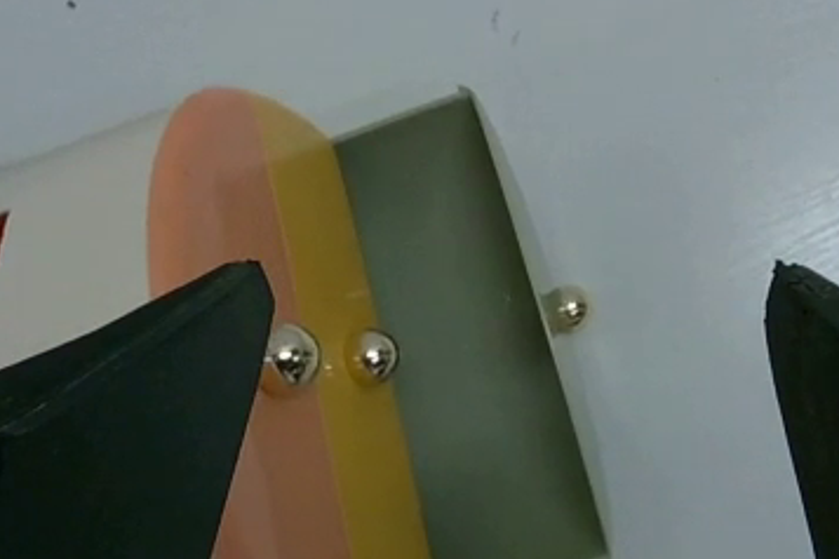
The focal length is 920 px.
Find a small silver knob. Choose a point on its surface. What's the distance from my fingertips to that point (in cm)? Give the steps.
Where the fingertips would meet: at (507, 284), depth ≈ 14.9 cm
Small silver knob: at (292, 358), depth ≈ 29.3 cm
Ahead = object depth - fingertip depth = 29.3 - 14.9 = 14.4 cm
Right of the fingertips ≈ -7.5 cm
Down from the fingertips ≈ 4.2 cm
Total distance = √(ahead² + right² + down²) = √(14.4² + (-7.5)² + 4.2²) = 16.8 cm
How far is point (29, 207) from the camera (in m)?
0.289
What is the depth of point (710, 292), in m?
0.486
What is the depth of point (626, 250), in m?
0.496
